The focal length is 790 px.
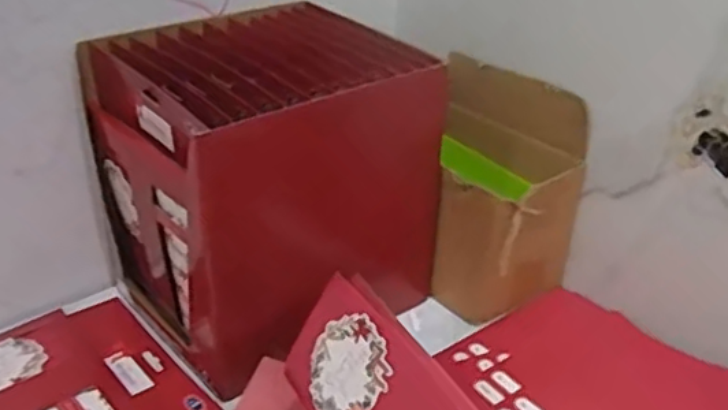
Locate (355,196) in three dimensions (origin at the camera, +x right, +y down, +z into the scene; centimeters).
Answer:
(-0.8, -0.8, 74.4)

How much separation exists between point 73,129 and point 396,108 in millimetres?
273

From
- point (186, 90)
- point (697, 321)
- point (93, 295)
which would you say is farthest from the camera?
point (93, 295)

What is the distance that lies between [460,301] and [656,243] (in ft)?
0.596

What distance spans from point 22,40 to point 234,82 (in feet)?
0.541

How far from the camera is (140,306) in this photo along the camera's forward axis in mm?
725

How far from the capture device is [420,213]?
2.535ft

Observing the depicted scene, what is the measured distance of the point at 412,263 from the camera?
2.631 feet

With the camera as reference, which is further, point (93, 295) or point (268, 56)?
point (93, 295)

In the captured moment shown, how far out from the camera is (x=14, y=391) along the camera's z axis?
0.617 meters

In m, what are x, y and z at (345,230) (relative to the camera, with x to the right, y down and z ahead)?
(-0.017, 0.025, 0.766)

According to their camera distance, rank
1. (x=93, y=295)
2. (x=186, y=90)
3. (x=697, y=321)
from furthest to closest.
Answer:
1. (x=93, y=295)
2. (x=697, y=321)
3. (x=186, y=90)

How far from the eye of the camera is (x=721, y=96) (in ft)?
1.957

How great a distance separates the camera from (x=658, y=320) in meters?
0.701

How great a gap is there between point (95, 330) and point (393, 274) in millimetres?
288

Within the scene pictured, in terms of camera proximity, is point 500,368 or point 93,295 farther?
point 93,295

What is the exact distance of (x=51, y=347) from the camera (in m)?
0.675

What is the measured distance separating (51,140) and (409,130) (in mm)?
305

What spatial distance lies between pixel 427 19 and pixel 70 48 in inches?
13.68

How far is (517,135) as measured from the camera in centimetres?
75.8

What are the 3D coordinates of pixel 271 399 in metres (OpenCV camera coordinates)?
(-0.069, 0.147, 0.591)

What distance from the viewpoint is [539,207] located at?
666 mm
